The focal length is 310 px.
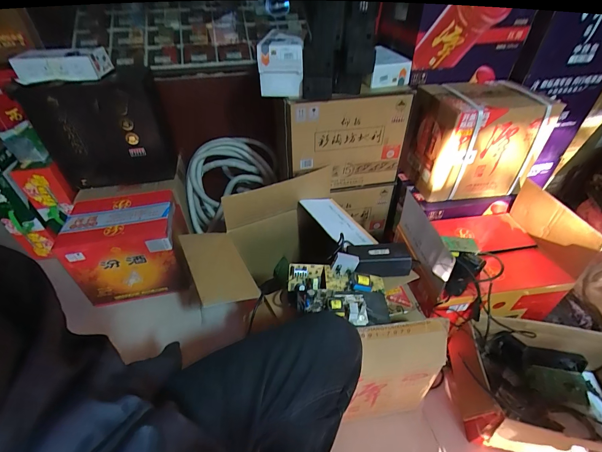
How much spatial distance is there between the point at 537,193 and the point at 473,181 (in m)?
0.171

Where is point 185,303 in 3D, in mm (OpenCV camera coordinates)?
(-410, 274, 1088)

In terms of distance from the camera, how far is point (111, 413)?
8.42 inches

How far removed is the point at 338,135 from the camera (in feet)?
3.038

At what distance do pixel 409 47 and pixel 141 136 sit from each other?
0.956m

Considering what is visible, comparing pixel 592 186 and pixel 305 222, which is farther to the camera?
pixel 592 186

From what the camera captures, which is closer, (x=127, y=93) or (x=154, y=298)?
(x=127, y=93)

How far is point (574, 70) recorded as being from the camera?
936 mm

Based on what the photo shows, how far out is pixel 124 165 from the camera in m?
1.038

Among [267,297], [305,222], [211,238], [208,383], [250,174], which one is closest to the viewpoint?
[208,383]

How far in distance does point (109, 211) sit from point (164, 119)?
35.9 centimetres

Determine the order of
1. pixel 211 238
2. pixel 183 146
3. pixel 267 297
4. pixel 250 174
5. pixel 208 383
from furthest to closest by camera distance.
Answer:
pixel 183 146
pixel 250 174
pixel 211 238
pixel 267 297
pixel 208 383

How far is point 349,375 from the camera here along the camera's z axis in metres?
0.476

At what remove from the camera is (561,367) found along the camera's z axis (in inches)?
32.70

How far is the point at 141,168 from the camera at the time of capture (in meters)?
1.068

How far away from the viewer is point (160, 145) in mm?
1073

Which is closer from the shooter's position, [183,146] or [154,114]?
[154,114]

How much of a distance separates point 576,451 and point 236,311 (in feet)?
3.021

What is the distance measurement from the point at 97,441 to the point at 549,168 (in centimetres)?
152.0

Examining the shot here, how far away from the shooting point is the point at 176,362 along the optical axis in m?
0.487

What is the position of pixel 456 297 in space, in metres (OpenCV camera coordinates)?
(0.387, 0.179, 0.765)

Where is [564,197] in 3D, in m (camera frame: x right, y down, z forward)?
(1.176, -0.127, 1.371)

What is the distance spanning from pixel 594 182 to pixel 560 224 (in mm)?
676
